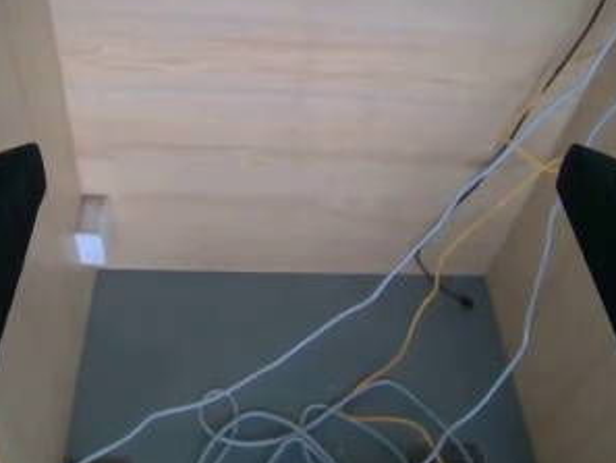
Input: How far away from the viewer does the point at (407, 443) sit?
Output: Estimated at 116.7 cm.
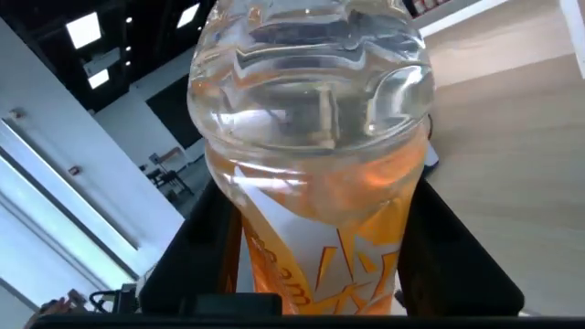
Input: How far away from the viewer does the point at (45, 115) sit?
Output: Estimated at 293.5 cm.
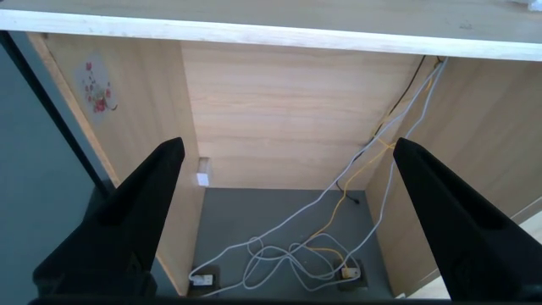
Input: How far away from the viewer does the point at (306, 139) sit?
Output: Estimated at 107.7 cm.
